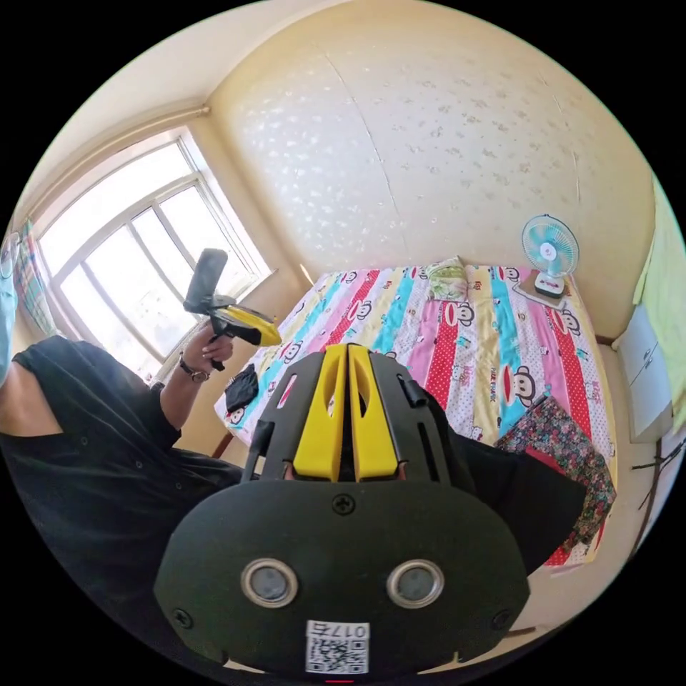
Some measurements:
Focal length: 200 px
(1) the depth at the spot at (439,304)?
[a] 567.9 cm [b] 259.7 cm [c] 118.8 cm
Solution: [c] 118.8 cm
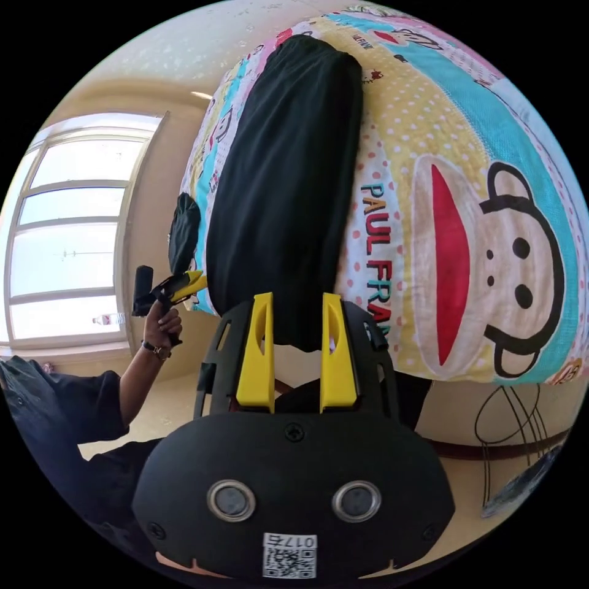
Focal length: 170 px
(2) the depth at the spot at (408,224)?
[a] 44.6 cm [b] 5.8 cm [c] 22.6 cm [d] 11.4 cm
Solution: [d] 11.4 cm
